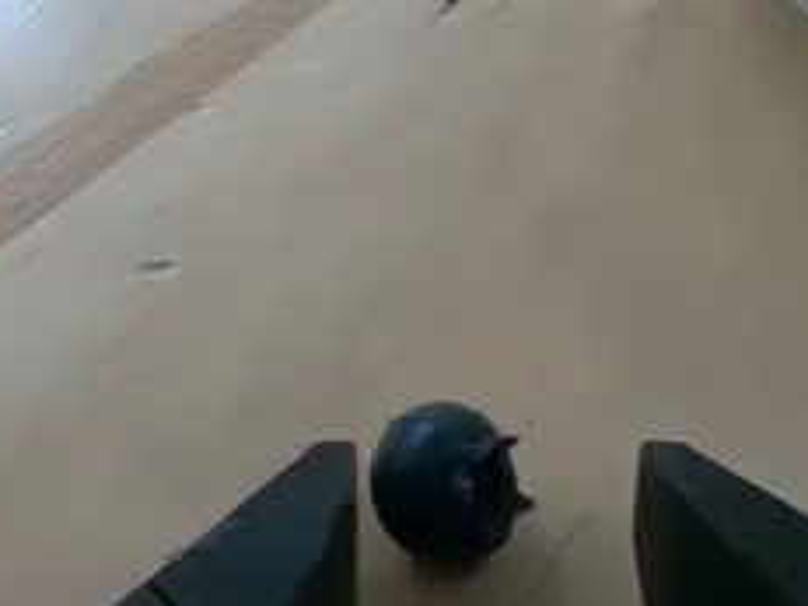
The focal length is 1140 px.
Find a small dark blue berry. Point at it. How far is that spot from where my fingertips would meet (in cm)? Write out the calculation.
Where the fingertips would meet: at (518, 503), depth: about 11.0 cm
Small dark blue berry: at (449, 488), depth: about 10.9 cm
Forward = object depth - fingertip depth = 10.9 - 11.0 = -0.1 cm
Right of the fingertips: about -0.7 cm
Down from the fingertips: about -0.1 cm
Total distance = sqrt(forward^2 + right^2 + down^2) = sqrt((-0.1)^2 + (-0.7)^2 + (-0.1)^2) = 0.7 cm
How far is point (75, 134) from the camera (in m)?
0.14
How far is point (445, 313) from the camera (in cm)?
13.1
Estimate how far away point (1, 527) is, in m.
0.12
